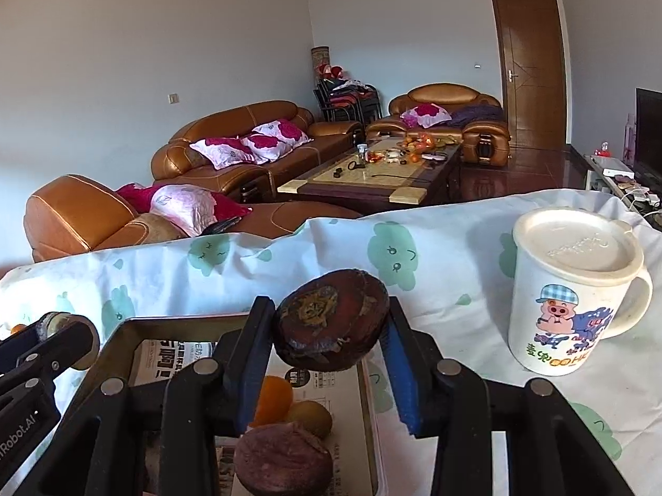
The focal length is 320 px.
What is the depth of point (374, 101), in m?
4.066
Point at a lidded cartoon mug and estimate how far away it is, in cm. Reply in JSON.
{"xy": [577, 291], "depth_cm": 13.5}
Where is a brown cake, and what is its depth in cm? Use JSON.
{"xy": [284, 457], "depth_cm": 11.7}
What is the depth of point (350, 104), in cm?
381.3
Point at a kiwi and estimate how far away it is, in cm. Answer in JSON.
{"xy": [308, 417], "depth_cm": 16.4}
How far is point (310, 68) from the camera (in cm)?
422.8
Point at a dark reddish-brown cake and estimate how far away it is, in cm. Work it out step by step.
Position in the image: (331, 319)
Opposite edges: (275, 348), (389, 297)
Span in pixels = √((389 - 275)² + (348 - 297)²) = 125 px
Physical span ≈ 4.1 cm
Distance from the camera = focal length · physical span / span in pixels = 320 · 4.1 / 125 = 10.5 cm
